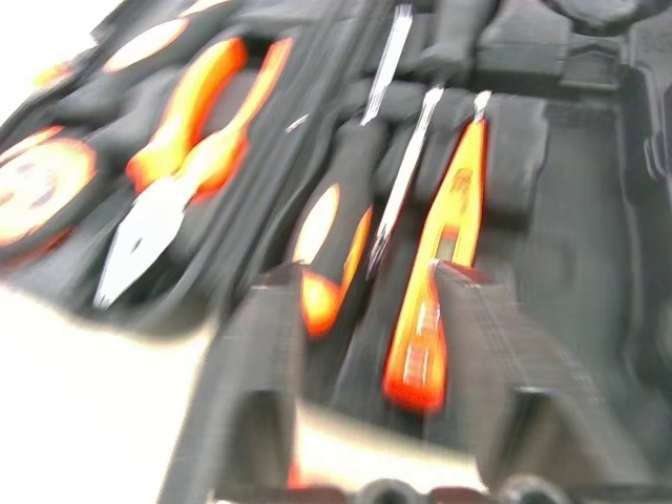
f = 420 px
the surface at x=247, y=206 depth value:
14.3 cm
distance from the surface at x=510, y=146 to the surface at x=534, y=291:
5.1 cm
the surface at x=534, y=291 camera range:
12.9 cm
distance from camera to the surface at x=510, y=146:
14.3 cm
